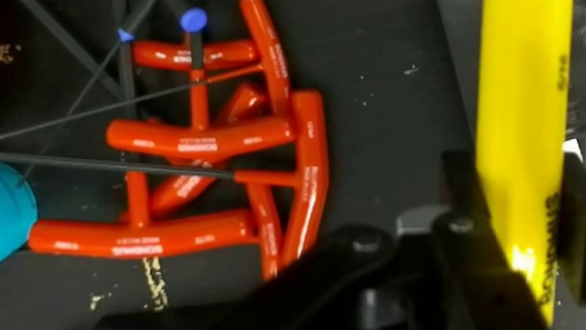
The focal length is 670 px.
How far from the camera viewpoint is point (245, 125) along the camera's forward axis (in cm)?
36.4

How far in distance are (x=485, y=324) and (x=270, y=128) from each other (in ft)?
0.91

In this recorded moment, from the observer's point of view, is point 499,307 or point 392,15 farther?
point 392,15

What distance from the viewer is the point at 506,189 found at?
0.481 feet

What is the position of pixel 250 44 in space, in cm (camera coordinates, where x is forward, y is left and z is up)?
(37.3, 2.3, 6.7)

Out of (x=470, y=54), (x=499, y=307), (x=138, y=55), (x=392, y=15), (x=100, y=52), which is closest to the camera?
(x=499, y=307)

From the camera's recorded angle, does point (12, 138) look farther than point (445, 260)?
Yes

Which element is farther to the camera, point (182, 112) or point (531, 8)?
point (182, 112)

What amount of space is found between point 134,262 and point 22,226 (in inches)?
2.84

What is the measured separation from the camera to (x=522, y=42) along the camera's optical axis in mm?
139

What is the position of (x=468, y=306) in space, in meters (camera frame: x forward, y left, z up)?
(0.094, -0.025, -0.020)

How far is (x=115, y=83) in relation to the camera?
1.324ft

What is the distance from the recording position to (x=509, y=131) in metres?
0.14

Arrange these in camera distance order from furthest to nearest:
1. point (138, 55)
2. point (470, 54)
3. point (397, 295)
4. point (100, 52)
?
point (100, 52)
point (138, 55)
point (470, 54)
point (397, 295)

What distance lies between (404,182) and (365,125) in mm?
39

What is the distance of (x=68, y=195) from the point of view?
45.0 centimetres

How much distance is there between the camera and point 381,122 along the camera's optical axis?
1.216 feet

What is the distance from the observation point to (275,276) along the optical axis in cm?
11.4

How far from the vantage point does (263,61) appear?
14.59 inches

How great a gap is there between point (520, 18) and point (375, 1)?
0.23 meters

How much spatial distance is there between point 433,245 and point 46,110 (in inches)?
14.56

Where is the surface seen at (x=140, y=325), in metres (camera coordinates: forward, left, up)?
(0.437, 0.092, -0.098)

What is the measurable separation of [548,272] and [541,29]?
5.7 centimetres
